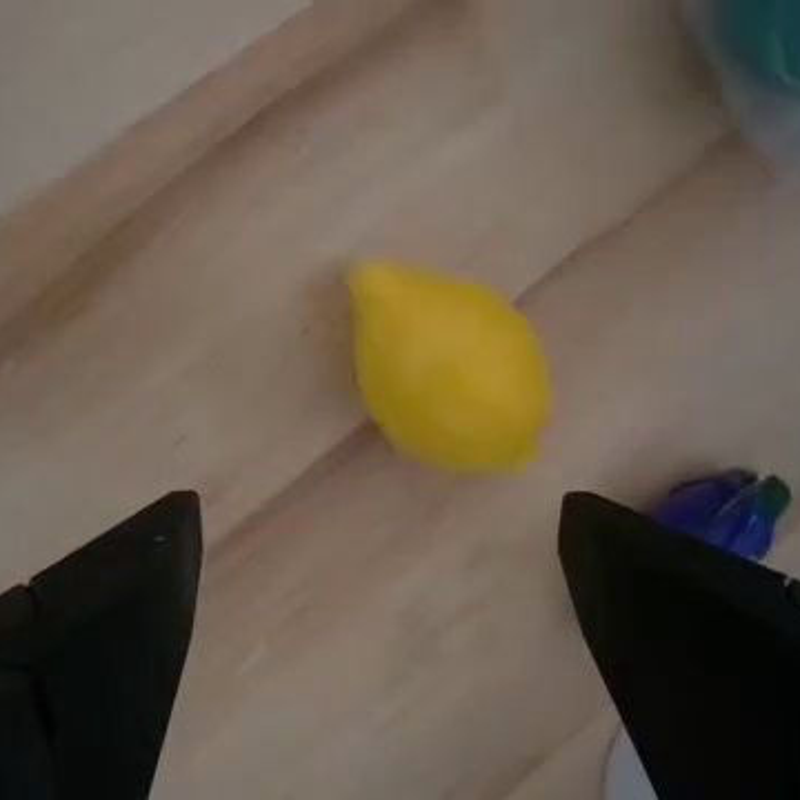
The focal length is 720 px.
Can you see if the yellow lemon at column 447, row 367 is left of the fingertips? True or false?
false
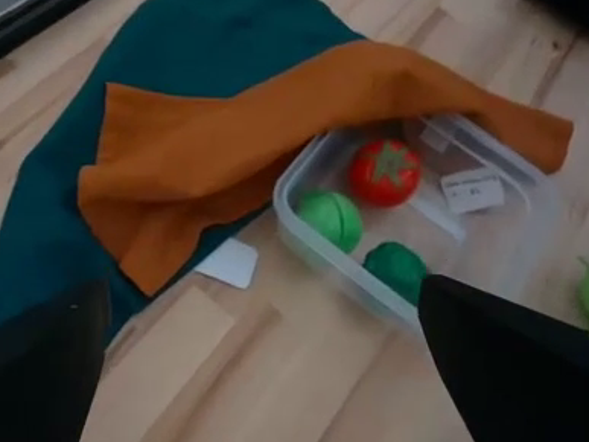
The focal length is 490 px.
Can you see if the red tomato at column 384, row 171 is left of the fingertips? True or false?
false
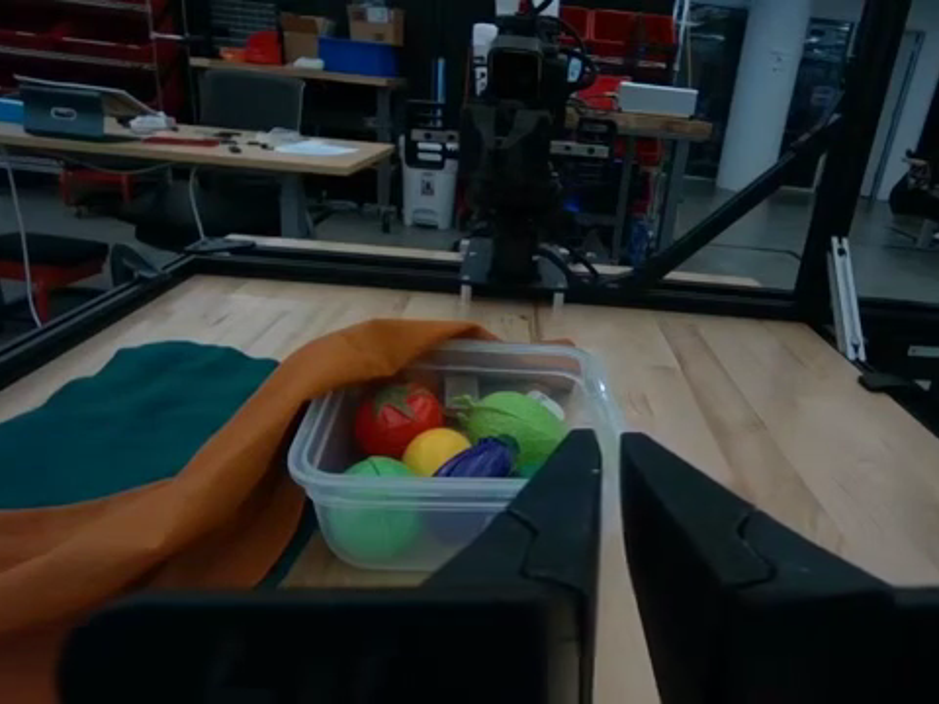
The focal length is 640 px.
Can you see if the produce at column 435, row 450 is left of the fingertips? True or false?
true
